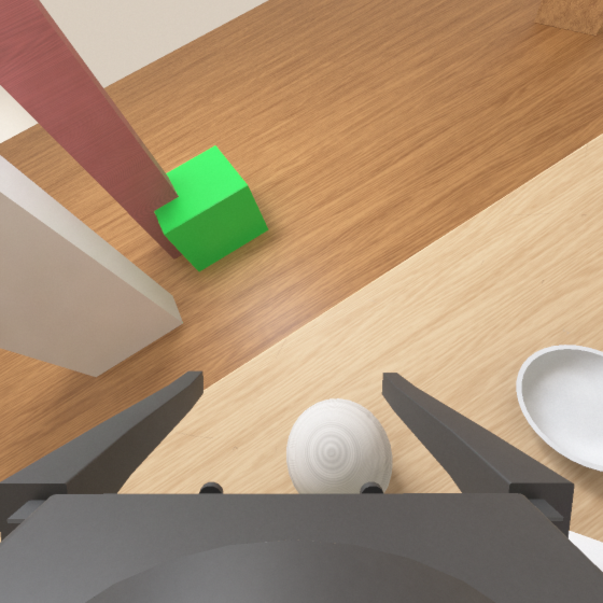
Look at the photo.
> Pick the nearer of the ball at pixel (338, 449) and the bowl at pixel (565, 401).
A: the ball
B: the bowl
A
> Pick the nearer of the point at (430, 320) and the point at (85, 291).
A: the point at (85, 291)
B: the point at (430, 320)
B
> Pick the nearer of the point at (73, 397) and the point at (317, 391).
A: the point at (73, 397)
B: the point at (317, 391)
B
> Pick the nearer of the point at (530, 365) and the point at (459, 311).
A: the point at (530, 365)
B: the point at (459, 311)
A
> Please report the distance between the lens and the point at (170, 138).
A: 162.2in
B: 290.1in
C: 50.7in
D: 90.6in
D
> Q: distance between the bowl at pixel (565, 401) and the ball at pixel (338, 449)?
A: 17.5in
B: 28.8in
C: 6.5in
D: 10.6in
C
